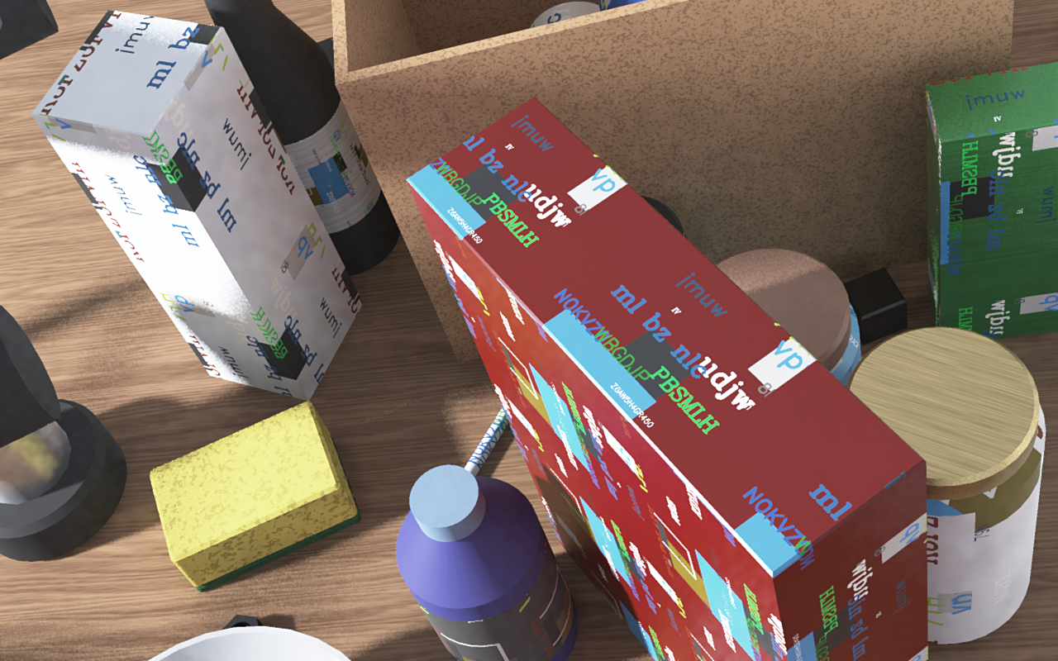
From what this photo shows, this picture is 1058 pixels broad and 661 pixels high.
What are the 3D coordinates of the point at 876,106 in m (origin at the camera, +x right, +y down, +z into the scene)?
(0.165, -0.106, 0.718)

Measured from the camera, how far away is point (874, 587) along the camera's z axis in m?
0.471

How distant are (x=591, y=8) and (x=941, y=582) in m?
0.391

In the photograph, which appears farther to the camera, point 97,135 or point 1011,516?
point 97,135

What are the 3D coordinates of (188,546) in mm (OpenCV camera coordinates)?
(-172, 109, 765)

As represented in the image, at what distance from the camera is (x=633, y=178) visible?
740mm

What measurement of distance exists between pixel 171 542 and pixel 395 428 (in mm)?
135

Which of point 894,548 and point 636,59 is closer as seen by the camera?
point 894,548

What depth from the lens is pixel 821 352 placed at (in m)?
0.646

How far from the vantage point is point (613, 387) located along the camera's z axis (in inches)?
18.50

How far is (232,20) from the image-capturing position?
2.478 ft

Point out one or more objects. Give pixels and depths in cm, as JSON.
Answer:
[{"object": "sponge", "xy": [253, 497], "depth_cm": 77.3}, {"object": "cube", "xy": [877, 305], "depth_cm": 77.6}]

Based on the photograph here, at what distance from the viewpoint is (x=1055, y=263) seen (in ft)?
2.388

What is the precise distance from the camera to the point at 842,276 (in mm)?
819

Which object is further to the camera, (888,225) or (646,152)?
(888,225)

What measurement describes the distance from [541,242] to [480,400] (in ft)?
1.065

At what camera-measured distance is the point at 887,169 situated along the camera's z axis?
754 millimetres

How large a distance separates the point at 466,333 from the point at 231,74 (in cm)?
19.2
